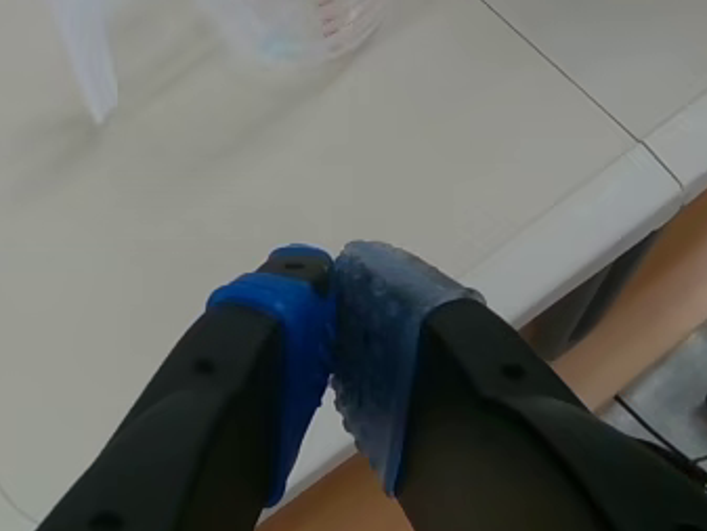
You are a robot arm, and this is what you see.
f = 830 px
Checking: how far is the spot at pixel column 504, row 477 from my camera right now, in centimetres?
8.7 cm
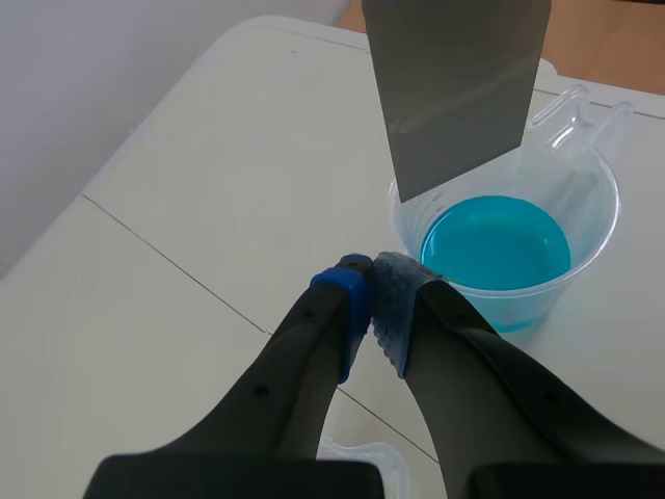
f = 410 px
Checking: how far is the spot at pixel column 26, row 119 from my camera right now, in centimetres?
46.5 cm
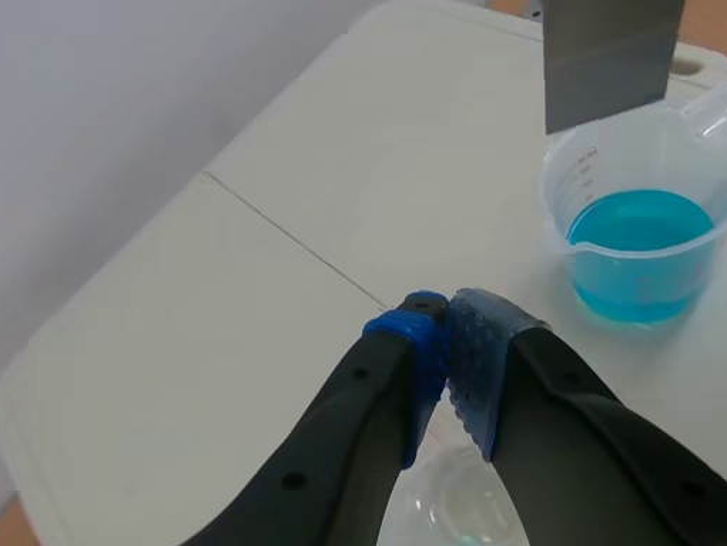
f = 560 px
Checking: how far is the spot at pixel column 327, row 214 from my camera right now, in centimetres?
44.8 cm
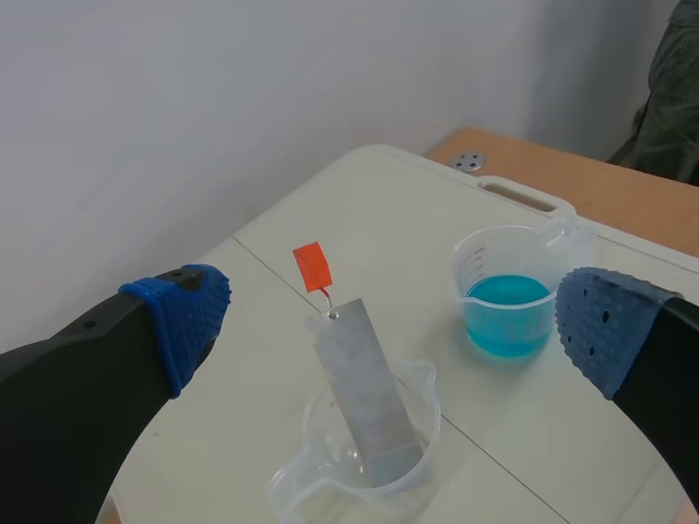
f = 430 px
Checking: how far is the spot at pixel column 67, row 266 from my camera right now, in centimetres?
61.6 cm
